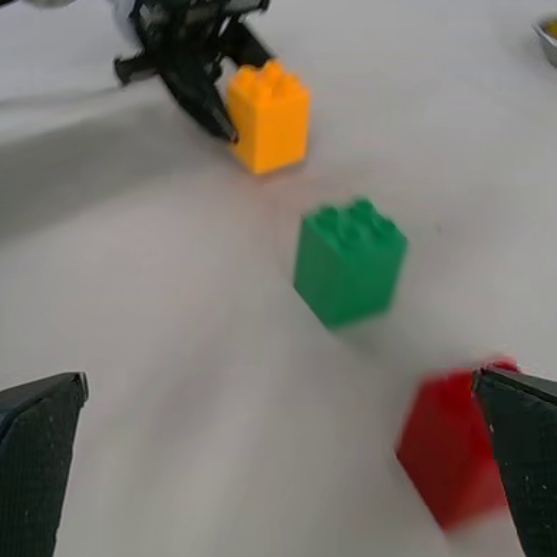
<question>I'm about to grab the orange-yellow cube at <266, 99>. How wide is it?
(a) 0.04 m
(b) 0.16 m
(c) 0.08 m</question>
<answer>(a) 0.04 m</answer>
